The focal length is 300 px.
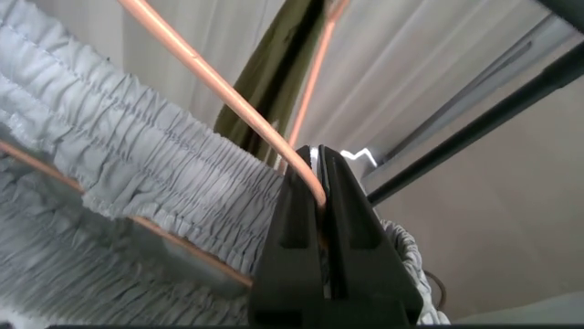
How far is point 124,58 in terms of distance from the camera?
28.96 inches

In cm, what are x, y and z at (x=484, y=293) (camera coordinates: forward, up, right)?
(121.2, -54.9, 82.9)

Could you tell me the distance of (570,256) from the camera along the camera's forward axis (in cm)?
98.3

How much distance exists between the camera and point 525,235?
42.97 inches

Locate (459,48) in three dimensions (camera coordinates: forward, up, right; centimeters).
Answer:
(109.4, 43.5, 64.7)

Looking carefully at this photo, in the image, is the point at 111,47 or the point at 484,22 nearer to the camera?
the point at 111,47

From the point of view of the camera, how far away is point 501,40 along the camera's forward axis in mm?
1106

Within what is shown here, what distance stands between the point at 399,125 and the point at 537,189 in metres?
0.622

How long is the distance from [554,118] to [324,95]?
0.818m

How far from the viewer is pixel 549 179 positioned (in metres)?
1.026

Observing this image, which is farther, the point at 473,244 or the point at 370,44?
the point at 473,244

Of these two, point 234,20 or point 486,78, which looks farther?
point 486,78

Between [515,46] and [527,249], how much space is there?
2.593ft

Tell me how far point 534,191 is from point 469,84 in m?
0.518

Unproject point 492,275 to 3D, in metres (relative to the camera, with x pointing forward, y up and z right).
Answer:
(1.187, -0.462, 0.842)

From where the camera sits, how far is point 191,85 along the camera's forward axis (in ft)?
2.852

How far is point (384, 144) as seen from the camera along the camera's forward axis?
1601mm

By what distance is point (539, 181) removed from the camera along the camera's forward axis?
105.0cm

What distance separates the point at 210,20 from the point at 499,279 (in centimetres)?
141.0

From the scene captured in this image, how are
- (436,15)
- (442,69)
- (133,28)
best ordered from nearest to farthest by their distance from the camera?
(133,28)
(436,15)
(442,69)

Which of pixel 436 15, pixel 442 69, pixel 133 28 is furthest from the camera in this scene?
pixel 442 69

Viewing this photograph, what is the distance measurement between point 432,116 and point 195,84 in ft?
3.730

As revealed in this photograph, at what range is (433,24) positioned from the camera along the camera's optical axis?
95.2 cm
